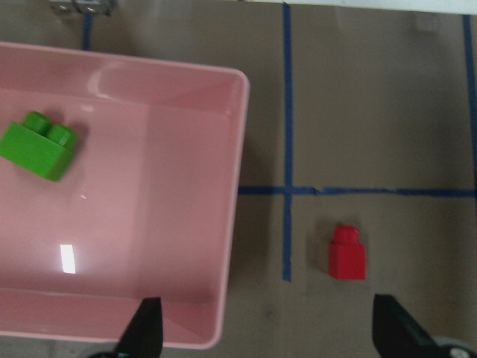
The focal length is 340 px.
I need to move sideways to line up with the green block at pixel 37,145, and the move is 20.8 cm left.
The along-axis distance from the fingertips to the green block at pixel 37,145 works out to 17.9 cm.
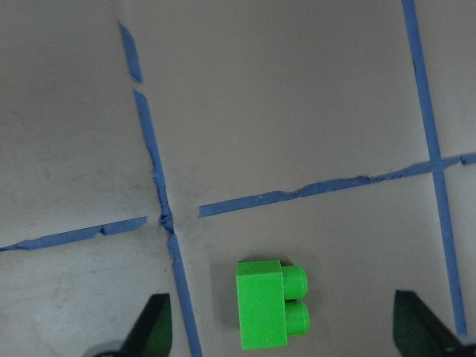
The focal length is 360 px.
The along-axis distance from the fingertips to the green block at pixel 270,287 works out to 12.5 cm.
